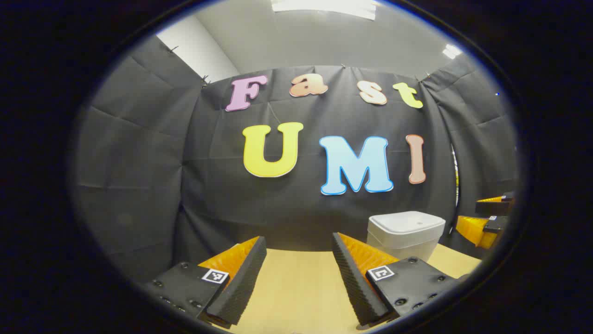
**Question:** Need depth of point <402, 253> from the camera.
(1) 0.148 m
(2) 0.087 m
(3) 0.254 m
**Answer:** (3)

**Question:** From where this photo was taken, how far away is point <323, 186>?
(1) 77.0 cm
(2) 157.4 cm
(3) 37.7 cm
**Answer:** (1)

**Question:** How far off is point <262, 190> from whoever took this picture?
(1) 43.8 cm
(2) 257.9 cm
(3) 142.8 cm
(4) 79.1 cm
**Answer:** (4)

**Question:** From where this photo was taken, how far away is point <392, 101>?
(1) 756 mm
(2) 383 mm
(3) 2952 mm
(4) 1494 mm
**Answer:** (1)

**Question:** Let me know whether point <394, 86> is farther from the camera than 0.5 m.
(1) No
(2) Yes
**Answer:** (2)

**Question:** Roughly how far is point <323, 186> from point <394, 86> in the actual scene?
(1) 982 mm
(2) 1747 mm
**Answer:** (1)

